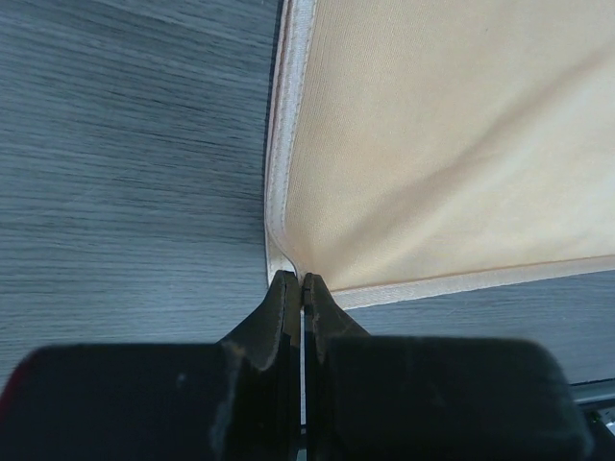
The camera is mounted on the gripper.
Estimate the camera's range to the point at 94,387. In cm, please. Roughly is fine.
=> 3 centimetres.
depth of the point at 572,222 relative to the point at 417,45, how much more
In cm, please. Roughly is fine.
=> 9 centimetres.
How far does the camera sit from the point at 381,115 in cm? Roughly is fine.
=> 13 centimetres.
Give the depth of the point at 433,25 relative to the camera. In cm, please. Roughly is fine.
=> 12 centimetres.
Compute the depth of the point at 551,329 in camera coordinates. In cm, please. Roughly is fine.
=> 30 centimetres.
